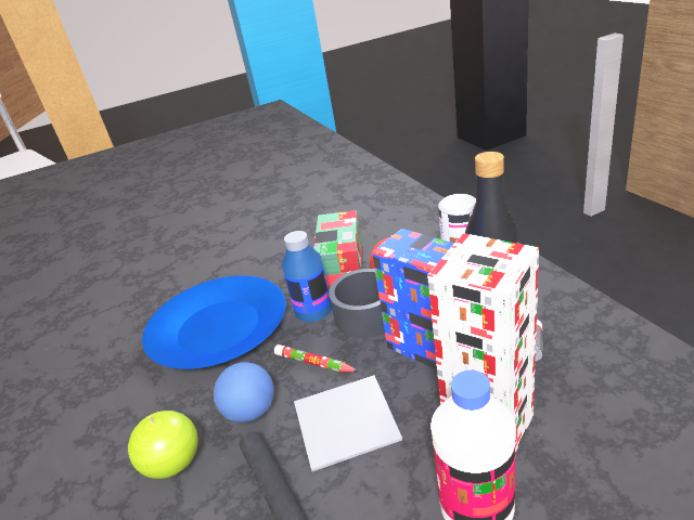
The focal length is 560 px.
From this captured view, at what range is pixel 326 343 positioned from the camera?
0.734m

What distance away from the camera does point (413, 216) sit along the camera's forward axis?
3.214ft

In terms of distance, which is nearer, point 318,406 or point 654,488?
point 654,488

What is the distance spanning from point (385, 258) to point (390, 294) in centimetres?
5.0

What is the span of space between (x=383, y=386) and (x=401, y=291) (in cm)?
11.7

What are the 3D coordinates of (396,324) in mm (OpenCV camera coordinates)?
(60, 78, 668)

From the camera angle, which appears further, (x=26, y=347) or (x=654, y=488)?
(x=26, y=347)

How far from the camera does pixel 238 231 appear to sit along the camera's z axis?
1036mm

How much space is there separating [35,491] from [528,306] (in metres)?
0.551

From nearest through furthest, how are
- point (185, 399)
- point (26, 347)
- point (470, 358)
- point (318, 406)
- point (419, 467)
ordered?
point (470, 358), point (419, 467), point (318, 406), point (185, 399), point (26, 347)

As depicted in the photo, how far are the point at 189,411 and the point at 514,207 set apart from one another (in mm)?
1859

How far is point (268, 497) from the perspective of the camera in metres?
0.532

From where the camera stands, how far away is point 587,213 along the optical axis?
83.47 inches

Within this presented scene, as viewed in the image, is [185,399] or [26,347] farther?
[26,347]

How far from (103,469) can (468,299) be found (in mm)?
449

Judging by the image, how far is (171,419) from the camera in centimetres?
58.5

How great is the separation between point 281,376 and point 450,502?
11.34 inches

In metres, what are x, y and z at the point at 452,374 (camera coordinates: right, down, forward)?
(0.098, 0.106, 0.512)

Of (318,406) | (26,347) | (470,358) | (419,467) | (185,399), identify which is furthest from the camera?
(26,347)

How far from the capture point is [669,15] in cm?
179.7

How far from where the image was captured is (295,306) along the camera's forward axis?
77.3 cm

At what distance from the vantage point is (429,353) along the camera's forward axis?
654 millimetres

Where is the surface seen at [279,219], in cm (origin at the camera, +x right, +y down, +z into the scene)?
(-12.6, -7.6, 105.0)
